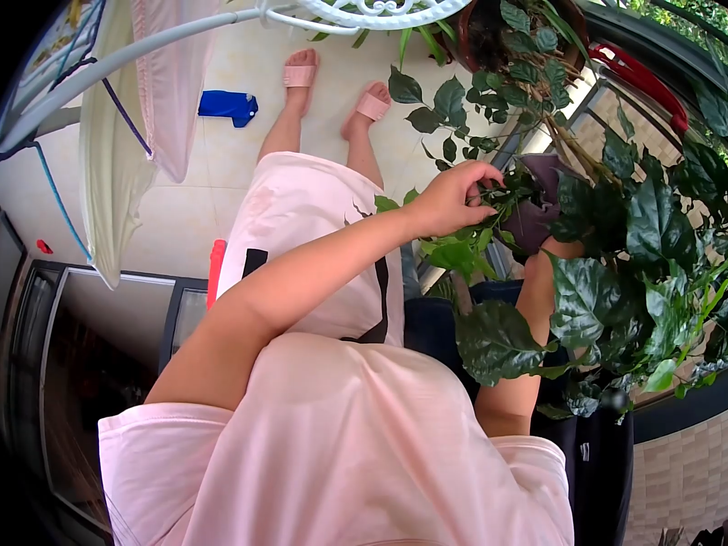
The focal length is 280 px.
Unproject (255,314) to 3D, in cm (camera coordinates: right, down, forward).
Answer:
(-9.2, 3.4, 22.0)

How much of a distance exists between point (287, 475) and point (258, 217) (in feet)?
1.354

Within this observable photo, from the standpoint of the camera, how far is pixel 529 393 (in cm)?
30.3

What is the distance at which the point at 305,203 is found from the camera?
50.8cm

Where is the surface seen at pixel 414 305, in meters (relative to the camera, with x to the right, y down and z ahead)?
(0.097, 0.062, 0.527)

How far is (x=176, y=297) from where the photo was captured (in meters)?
1.453

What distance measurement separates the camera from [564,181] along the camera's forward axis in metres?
0.200

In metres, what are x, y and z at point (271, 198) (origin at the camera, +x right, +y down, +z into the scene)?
(-0.167, -0.131, 0.467)

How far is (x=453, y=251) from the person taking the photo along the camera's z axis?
23.9cm

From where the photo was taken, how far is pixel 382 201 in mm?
354

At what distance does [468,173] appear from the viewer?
28.5 centimetres

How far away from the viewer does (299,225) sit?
19.24 inches

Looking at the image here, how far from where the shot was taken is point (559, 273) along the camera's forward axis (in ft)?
0.504

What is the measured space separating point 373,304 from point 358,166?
1.397 feet
